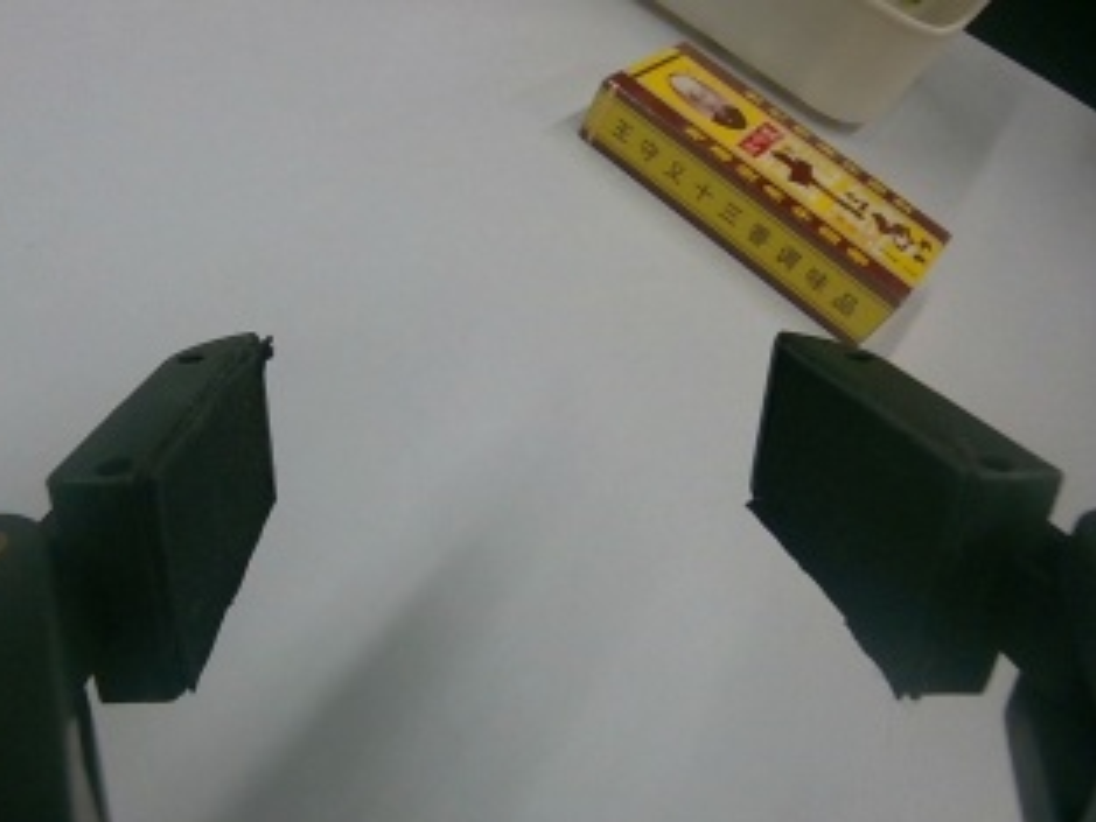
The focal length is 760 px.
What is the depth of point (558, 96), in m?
0.283
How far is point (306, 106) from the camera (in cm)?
23.5
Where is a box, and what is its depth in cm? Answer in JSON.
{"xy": [807, 218], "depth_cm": 23.9}
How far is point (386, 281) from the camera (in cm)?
20.3
